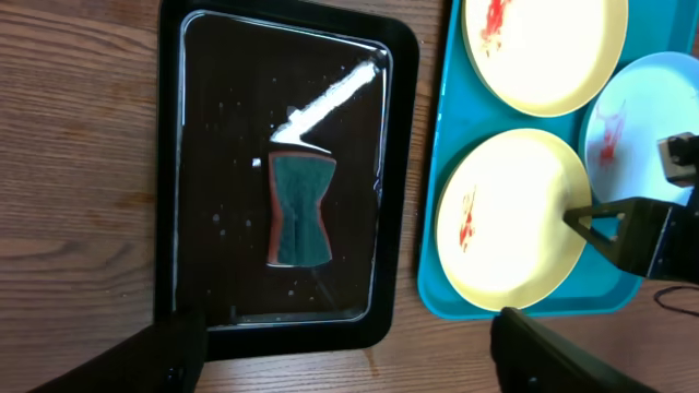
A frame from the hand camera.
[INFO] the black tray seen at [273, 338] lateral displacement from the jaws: Left by 68 millimetres.
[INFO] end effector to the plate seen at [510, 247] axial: 244 millimetres.
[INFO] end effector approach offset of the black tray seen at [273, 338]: 156 millimetres.
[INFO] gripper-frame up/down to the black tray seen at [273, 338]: Down by 179 millimetres.
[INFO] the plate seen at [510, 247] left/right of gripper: Right.
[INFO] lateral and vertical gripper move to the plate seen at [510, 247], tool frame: Right by 170 millimetres / down by 140 millimetres.
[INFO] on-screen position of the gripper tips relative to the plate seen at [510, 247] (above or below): Below.
